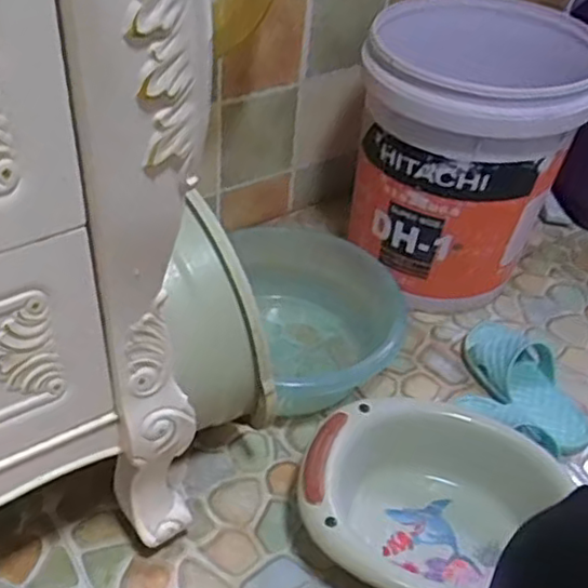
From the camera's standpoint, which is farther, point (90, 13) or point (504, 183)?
point (504, 183)

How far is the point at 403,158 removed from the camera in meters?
1.006

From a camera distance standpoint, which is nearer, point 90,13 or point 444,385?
point 90,13

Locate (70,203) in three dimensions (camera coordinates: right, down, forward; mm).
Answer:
(-147, -58, 452)

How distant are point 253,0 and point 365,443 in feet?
1.941

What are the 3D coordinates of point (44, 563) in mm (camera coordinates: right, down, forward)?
(-284, 308, 747)

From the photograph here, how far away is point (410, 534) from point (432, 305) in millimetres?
422

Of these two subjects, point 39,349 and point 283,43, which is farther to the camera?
point 283,43

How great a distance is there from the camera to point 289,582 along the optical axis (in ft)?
2.504

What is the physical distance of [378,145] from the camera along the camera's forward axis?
1.032 meters

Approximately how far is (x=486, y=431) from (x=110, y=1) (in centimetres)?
66.8

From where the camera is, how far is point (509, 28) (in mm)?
1139

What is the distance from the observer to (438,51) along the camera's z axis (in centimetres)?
110.0

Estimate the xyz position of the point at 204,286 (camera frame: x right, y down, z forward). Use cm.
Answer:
(-9.2, -0.5, 70.5)

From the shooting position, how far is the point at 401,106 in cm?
94.8

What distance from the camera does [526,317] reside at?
1.178 m

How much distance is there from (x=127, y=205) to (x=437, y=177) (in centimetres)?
61.8

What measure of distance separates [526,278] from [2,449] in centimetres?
97.2

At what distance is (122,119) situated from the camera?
412 mm

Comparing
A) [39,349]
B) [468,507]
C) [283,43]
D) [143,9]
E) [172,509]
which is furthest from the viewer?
[283,43]

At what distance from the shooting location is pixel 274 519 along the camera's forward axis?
83.8 centimetres

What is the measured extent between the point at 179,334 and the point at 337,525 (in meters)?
0.263

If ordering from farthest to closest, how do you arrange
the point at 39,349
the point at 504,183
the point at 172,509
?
1. the point at 504,183
2. the point at 172,509
3. the point at 39,349
